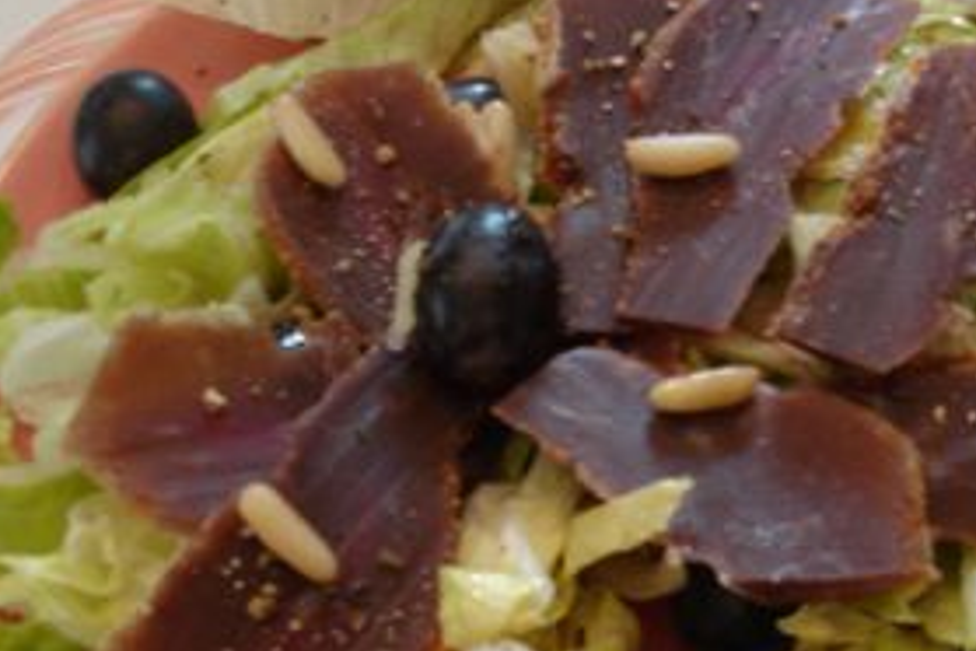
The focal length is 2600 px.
Where along the depth axis is the pine nut at (704,390), counting from the camera?
[A] 0.570 metres [B] 0.348 metres
B
depth from camera for the sliced cured meat at (281,635)
[A] 1.077 metres [B] 0.600 metres [C] 0.186 metres [D] 0.335 metres
D
Tell me how far into the scene the scattered pine nuts at (680,155) sits, measured from the camera.
[A] 0.364 metres [B] 0.132 metres [C] 0.220 metres [D] 0.080 metres
A
Please report the distance between the lens and point (131,575).
[A] 0.346 metres [B] 0.723 metres
A
How far are the scattered pine nuts at (680,155) and the sliced cured meat at (281,635) from each other?
[A] 0.089 metres [B] 0.041 metres
A
